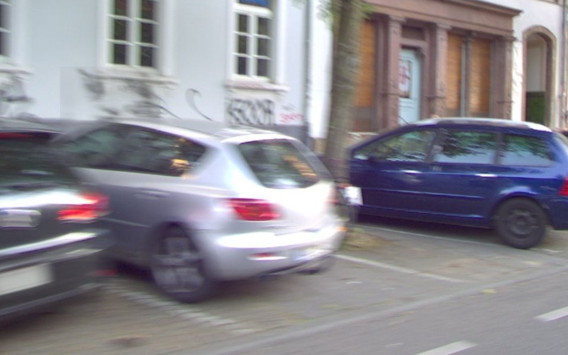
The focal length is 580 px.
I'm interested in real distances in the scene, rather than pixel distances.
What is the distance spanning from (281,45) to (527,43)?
943 centimetres

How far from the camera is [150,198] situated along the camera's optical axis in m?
5.01

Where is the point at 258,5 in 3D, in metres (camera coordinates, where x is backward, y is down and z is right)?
(-14.13, -4.10, -0.61)

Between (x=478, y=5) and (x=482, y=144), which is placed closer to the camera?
(x=482, y=144)

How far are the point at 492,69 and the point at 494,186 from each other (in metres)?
10.8

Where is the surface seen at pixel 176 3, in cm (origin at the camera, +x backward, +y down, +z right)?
(-1080, -316, -204)

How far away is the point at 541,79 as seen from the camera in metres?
19.4

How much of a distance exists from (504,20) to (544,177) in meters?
11.0

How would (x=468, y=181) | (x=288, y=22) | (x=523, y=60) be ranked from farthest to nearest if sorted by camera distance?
(x=523, y=60), (x=288, y=22), (x=468, y=181)

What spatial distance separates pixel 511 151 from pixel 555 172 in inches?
23.2

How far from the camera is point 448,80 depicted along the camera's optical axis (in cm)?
1600

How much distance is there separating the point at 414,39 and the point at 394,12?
129cm

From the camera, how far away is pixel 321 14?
816cm

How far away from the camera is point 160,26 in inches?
425

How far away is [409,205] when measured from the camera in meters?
8.08

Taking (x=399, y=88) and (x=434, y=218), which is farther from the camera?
(x=399, y=88)

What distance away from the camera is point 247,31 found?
39.6 ft

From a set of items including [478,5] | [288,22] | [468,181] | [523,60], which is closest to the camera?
[468,181]

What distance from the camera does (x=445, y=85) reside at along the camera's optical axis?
15.5m

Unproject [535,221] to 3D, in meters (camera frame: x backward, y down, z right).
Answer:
(-7.53, 0.52, 3.17)

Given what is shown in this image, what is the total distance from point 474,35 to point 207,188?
13797 millimetres

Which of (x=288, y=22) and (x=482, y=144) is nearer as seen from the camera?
(x=482, y=144)

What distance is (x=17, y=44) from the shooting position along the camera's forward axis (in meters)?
9.17
